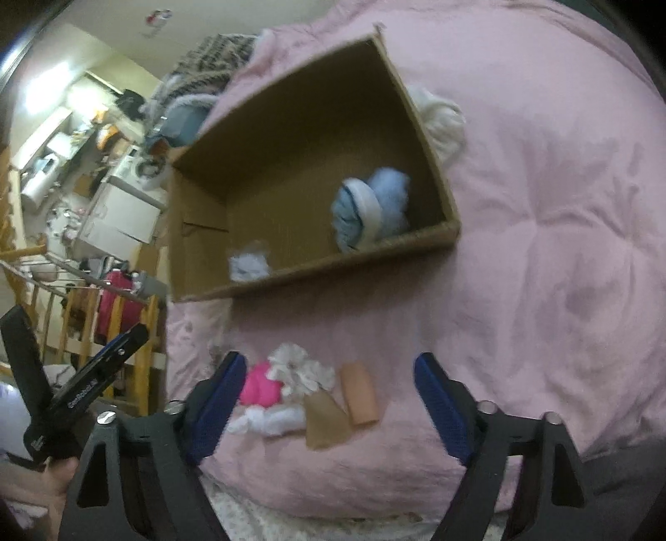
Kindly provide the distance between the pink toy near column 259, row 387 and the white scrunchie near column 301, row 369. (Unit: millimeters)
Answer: 50
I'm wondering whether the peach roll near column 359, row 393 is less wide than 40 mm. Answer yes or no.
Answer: yes
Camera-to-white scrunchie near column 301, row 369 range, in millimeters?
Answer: 210
